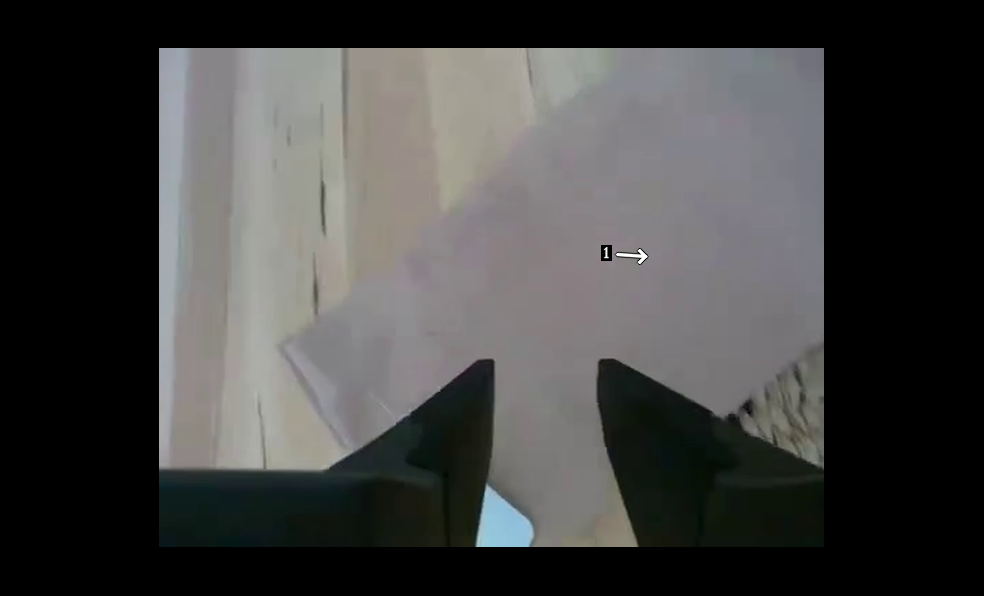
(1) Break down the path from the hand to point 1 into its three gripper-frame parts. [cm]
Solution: 3.9 right, then 1.5 up, then 6.4 forward
